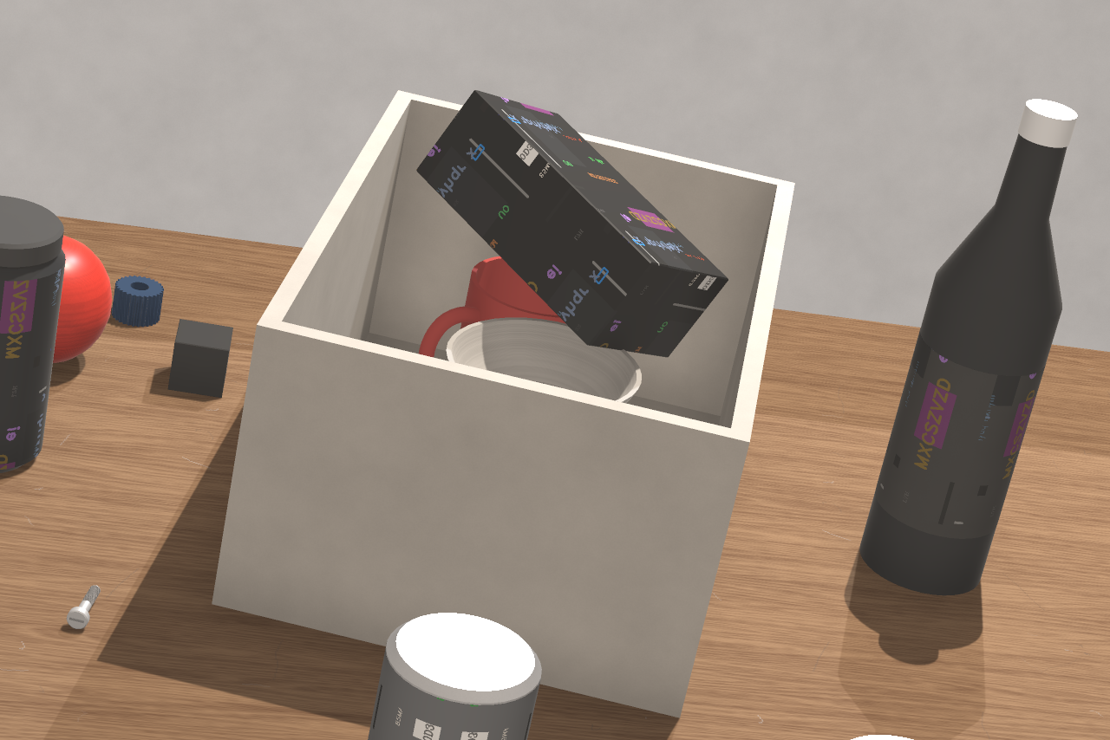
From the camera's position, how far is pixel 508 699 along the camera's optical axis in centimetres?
125.3

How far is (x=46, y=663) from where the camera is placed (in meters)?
1.397

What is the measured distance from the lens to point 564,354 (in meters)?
1.620

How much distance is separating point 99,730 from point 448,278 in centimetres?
51.7

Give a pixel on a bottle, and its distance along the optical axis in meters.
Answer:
(973, 378), 1.580 meters

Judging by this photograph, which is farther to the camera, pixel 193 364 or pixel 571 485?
pixel 193 364

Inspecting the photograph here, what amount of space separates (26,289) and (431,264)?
1.150ft

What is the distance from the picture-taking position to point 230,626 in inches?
57.53

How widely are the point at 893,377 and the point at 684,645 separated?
515 mm

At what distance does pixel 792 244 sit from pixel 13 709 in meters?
0.865

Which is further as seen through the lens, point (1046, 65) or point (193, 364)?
point (1046, 65)

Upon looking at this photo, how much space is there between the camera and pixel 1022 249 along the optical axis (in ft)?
5.121

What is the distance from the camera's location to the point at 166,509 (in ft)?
5.112

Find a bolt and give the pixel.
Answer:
(81, 612)

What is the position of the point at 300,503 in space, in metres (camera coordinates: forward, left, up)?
(1.445, 0.135, -0.071)

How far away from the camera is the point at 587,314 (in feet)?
5.162

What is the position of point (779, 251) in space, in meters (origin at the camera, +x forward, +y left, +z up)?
(1.628, -0.134, 0.071)

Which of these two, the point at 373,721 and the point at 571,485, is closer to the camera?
the point at 373,721

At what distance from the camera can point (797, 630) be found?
5.163 feet
